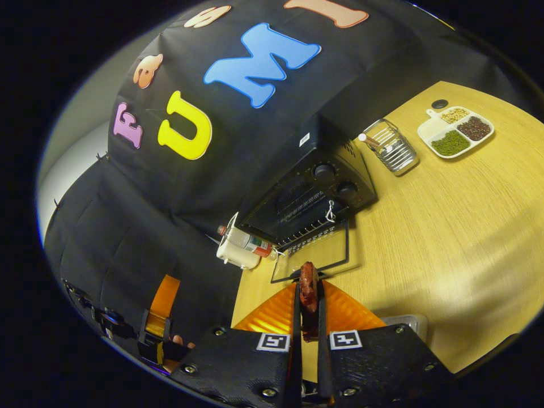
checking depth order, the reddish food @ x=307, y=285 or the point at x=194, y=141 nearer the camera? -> reddish food @ x=307, y=285
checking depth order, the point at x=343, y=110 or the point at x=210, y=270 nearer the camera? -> point at x=343, y=110
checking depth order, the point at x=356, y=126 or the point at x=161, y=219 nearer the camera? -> point at x=356, y=126
